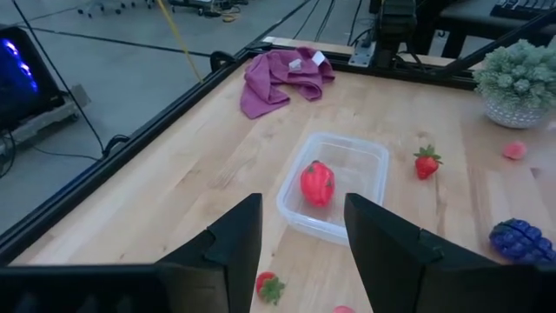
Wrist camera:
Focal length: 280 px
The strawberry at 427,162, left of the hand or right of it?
That's right.
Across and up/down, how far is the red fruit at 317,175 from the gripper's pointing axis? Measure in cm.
It's 3.9 cm right and 9.4 cm down.
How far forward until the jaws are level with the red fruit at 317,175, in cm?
Approx. 25.1 cm.
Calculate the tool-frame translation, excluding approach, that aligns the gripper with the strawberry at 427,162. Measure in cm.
Shift 21.2 cm right and 9.4 cm down.
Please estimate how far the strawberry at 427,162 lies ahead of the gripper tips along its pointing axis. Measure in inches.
11.9 in from the fingertips.
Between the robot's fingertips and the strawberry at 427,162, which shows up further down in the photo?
The robot's fingertips are further down in the photo.
